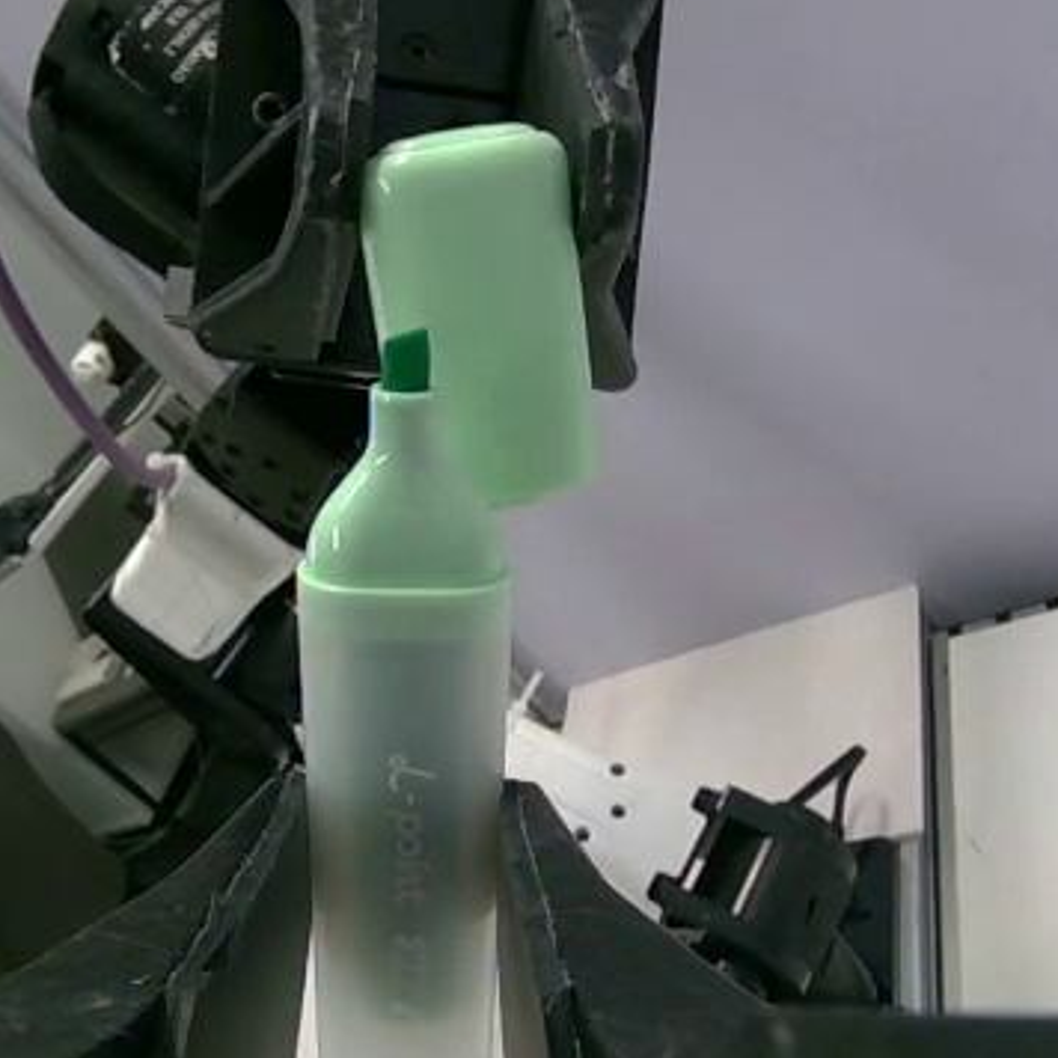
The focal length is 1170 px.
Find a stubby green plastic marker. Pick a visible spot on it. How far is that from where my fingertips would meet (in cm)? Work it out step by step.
Where the fingertips would meet: pixel (404, 804), depth: about 14.9 cm
Stubby green plastic marker: pixel (408, 572), depth: about 12.7 cm
Forward = object depth - fingertip depth = 12.7 - 14.9 = -2.2 cm
Right of the fingertips: about 0.1 cm
Down from the fingertips: about -2.8 cm
Straight-line distance = sqrt(forward^2 + right^2 + down^2) = sqrt((-2.2)^2 + 0.1^2 + (-2.8)^2) = 3.6 cm
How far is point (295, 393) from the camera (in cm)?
32.2
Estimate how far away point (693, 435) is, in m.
0.710
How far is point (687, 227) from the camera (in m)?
0.618
